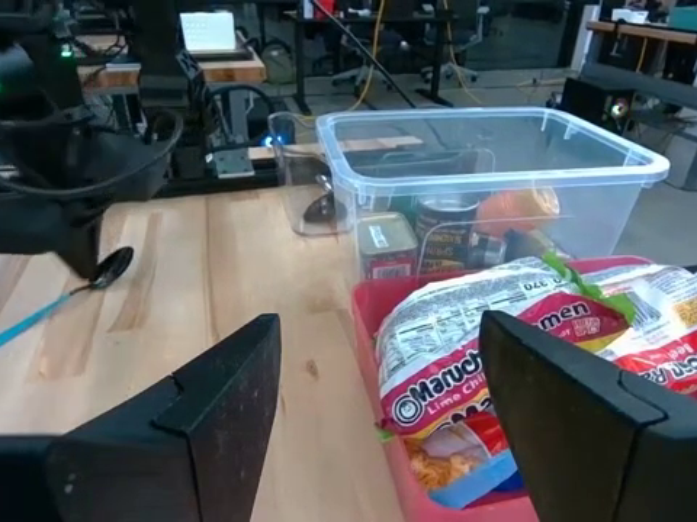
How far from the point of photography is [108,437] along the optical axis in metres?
0.06

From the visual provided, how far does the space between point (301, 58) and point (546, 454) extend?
4665 mm

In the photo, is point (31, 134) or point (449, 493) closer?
point (449, 493)

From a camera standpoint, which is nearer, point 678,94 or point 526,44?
point 678,94

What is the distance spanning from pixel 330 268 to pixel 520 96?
4.25m

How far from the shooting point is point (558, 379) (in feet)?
0.27

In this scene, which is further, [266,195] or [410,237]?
[266,195]

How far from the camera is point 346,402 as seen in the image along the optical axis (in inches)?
13.60

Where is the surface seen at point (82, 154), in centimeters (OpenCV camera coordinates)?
(-20.5, -8.2, 36.2)

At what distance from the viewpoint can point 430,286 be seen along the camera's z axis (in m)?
0.28

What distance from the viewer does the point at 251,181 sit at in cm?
68.0

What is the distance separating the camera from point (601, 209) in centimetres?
37.0

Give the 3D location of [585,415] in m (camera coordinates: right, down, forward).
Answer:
(0.038, 0.025, 0.075)

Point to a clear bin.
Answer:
[479, 160]

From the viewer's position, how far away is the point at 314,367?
1.233 ft

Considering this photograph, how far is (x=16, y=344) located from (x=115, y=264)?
12.2 cm

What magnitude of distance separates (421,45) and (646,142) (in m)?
2.39

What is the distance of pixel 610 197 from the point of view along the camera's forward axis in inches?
14.28
